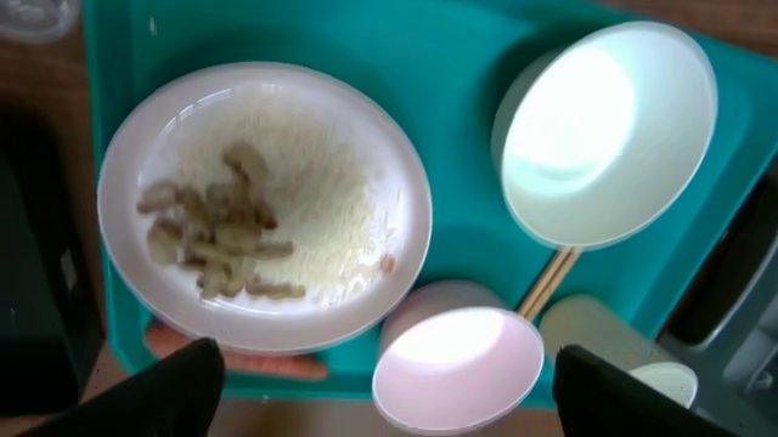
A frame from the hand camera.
Q: With col = 1 - int(2 * x / width), which index would the carrot get, column 0 or column 1?
A: column 1
Q: Taking x to grow rightward, would the offset dx = x_centre - x_object for the carrot be negative or positive?
A: positive
Q: Taking x to grow rightward, would the offset dx = x_object - x_centre for the white plate @ <255, 325> be positive or negative?
A: negative
